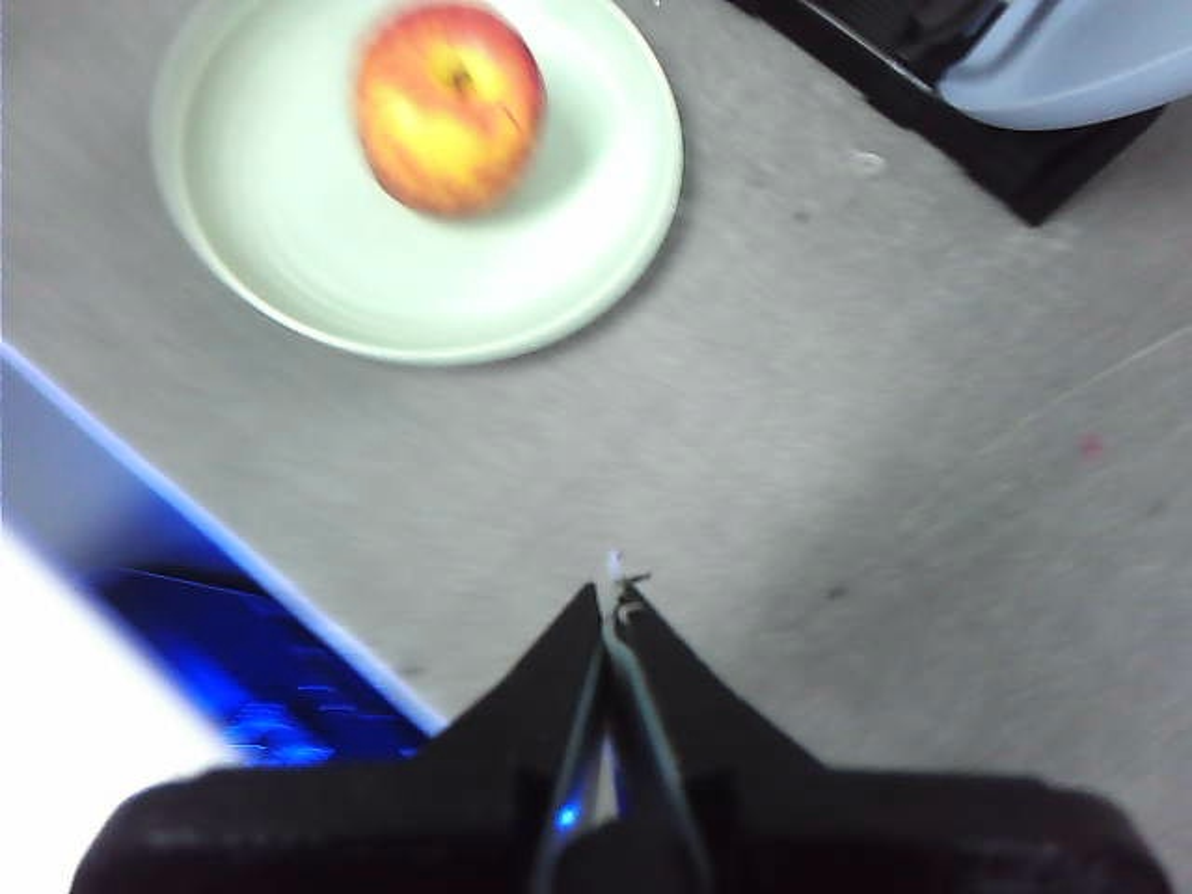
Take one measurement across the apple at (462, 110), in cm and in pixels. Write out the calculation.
True span: about 6.5 cm
Endpoints: (356, 110), (542, 110)
Apparent span = 542 - 356 = 186 px
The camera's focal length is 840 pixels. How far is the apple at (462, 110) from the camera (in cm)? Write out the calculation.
Distance from the camera = focal length * true span / apparent span = 840 * 6.5 / 186 = 29.4 cm
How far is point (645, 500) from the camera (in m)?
0.327
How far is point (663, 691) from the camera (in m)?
0.094
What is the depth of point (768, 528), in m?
0.331
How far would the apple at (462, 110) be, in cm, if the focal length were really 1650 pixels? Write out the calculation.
Distance from the camera = focal length * true span / apparent span = 1650 * 6.5 / 186 = 57.7 cm
